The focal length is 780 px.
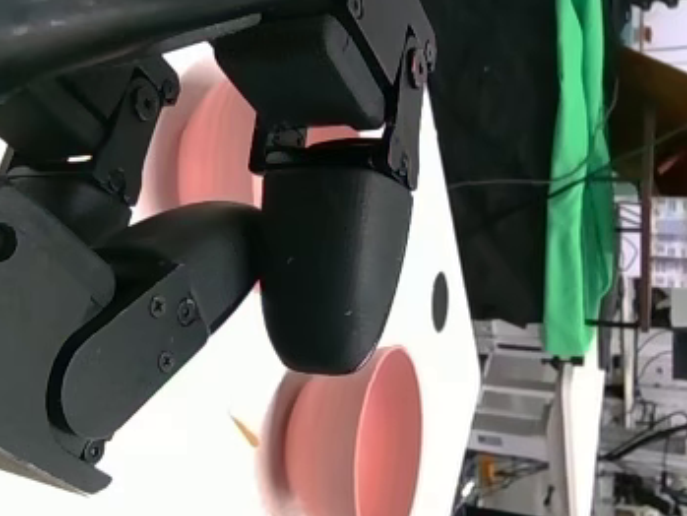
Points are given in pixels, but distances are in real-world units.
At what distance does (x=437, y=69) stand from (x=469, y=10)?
0.08 m

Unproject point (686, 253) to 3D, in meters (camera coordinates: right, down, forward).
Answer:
(0.482, -0.008, 1.110)

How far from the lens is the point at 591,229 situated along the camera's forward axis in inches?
44.30

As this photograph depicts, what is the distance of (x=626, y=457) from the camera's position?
2.96m

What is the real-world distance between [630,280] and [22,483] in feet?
3.94

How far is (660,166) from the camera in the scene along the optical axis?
3.860 ft

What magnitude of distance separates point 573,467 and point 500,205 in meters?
0.69

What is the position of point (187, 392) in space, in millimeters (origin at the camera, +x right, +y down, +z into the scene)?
(-71, 61, 361)

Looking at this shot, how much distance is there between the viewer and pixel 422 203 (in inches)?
27.37

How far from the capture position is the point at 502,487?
2.79m

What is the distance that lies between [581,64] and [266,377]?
69.1 cm

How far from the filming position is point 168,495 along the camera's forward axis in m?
0.35

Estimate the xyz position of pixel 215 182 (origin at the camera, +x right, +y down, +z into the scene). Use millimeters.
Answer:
(-57, -34, 343)

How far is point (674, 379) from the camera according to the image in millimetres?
3128

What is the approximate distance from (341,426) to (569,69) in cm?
66.0

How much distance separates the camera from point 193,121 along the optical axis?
0.35 m

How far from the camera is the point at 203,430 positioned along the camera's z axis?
0.38 m

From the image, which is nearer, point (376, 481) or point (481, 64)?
point (376, 481)

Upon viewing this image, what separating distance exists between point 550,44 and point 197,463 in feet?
2.38
